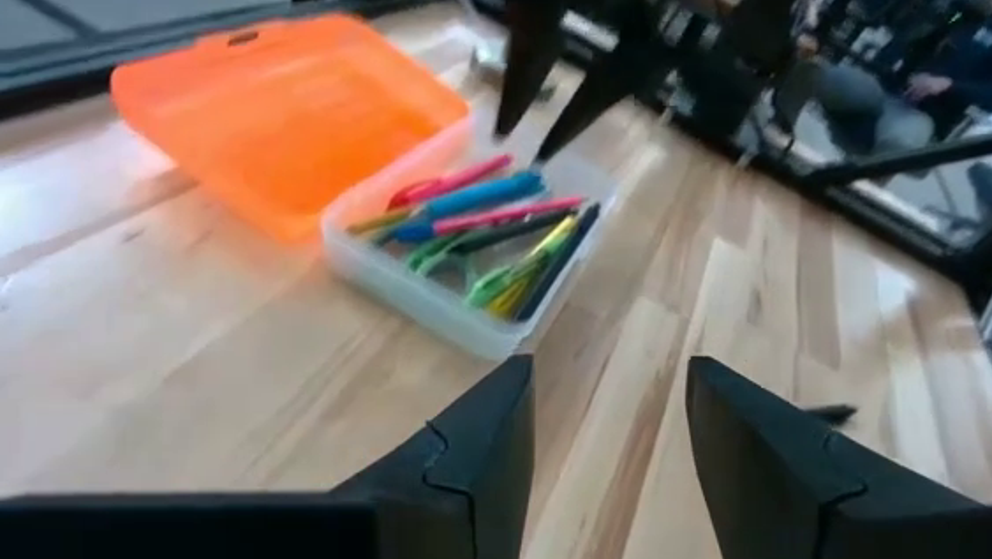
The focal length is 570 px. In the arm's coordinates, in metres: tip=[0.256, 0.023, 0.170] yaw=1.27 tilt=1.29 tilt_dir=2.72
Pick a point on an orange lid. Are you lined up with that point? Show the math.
Orange lid: at (284, 106)
Spot straight below the gripper: below the image
Offset right in the image ≈ -0.170 m
Offset up in the image ≈ 0.316 m
Image right, in the arm's axes = (cos(yaw), sin(yaw)) = (cos(1.27), sin(1.27)) = (0.296, 0.955)
Image up, in the arm's axes = (-sin(yaw), cos(yaw)) = (-0.955, 0.296)
Move = offset right · image right + offset up · image up = -0.170 · (0.296, 0.955) + 0.316 · (-0.955, 0.296) = (-0.352, -0.069) m
Target = tip + move = (0.256, 0.023) + (-0.352, -0.069) = (-0.096, -0.046) m
Length of the move = √((-0.352)² + (-0.069)²) = 0.359 m
Lined up (within 0.02 m)? 0.359 ≥ 0.02, so no
